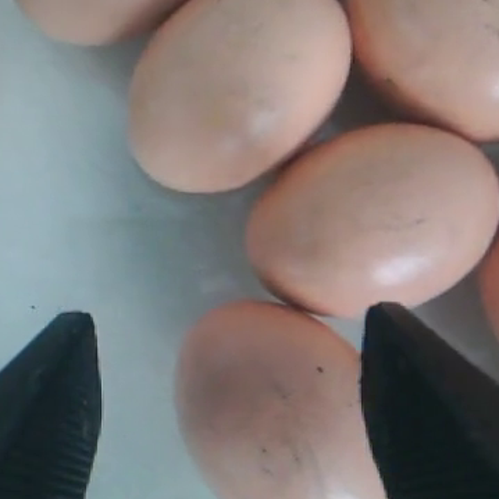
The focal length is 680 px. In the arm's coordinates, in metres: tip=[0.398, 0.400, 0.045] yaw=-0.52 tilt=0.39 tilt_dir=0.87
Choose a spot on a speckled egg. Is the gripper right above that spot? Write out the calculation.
Speckled egg: at (467, 38)
Where the gripper would land: (216, 329)
Offset right in the image ≈ 0.052 m
Offset up in the image ≈ 0.063 m
Image right, in the arm's axes = (cos(yaw), sin(yaw)) = (cos(-0.52), sin(-0.52)) = (0.868, -0.497)
Image up, in the arm's axes = (-sin(yaw), cos(yaw)) = (0.497, 0.868)
Move = offset right × image right + offset up × image up = 0.052 × (0.868, -0.497) + 0.063 × (0.497, 0.868) = (0.076, 0.029) m
New position = tip + move = (0.398, 0.400) + (0.076, 0.029) = (0.474, 0.429) m
Distance to move = √(0.076² + 0.029²) = 0.081 m
Lined up (within 0.02 m)? 0.081 ≥ 0.02, so no
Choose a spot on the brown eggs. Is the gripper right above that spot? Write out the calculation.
Brown eggs: at (277, 424)
Where the gripper would land: (216, 329)
Offset right in the image ≈ 0.011 m
Offset up in the image ≈ -0.015 m
Image right, in the arm's axes = (cos(yaw), sin(yaw)) = (cos(-0.52), sin(-0.52)) = (0.868, -0.497)
Image up, in the arm's axes = (-sin(yaw), cos(yaw)) = (0.497, 0.868)
Move = offset right × image right + offset up × image up = 0.011 × (0.868, -0.497) + (-0.015) × (0.497, 0.868) = (0.002, -0.018) m
New position = tip + move = (0.398, 0.400) + (0.002, -0.018) = (0.400, 0.382) m
Distance to move = √(0.002² + (-0.018)²) = 0.018 m
Lined up (within 0.02 m)? 0.018 < 0.02, so yes
